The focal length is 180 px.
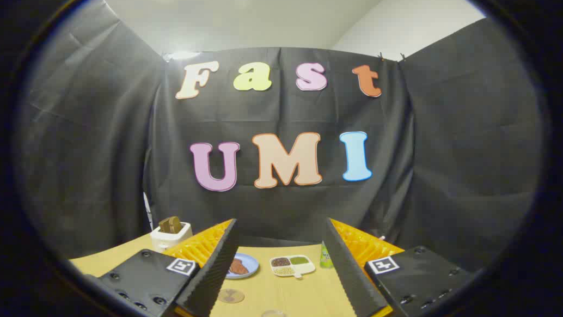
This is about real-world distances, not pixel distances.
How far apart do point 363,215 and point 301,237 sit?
34.5 centimetres

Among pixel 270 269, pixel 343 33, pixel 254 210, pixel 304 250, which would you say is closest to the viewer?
pixel 270 269

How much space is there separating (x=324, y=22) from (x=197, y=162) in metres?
2.135

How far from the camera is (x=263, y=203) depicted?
0.864 metres

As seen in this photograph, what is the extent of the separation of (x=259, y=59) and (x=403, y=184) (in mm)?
1221

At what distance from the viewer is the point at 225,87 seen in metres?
0.933

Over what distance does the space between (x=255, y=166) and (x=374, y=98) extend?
82.0cm

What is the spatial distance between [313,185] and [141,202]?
3.402 feet

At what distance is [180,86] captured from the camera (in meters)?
0.939

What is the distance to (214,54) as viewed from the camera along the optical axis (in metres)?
0.976

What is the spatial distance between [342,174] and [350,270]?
0.831m

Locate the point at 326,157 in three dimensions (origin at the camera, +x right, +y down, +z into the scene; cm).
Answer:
(22.8, -0.4, 87.7)

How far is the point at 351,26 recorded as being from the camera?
4.784 feet

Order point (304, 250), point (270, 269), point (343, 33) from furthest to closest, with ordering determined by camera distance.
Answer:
point (343, 33), point (304, 250), point (270, 269)

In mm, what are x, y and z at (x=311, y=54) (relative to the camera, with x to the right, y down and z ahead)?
(189, -771, 955)

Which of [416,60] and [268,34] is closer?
[416,60]

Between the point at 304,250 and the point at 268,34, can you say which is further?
the point at 268,34

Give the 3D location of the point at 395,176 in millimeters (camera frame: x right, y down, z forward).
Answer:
(620, 118, 827)

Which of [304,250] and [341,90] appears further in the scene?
[341,90]

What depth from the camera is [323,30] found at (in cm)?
157.2

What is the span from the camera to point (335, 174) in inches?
34.01

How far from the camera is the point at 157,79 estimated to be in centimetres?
91.2

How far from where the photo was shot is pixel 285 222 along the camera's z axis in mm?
856
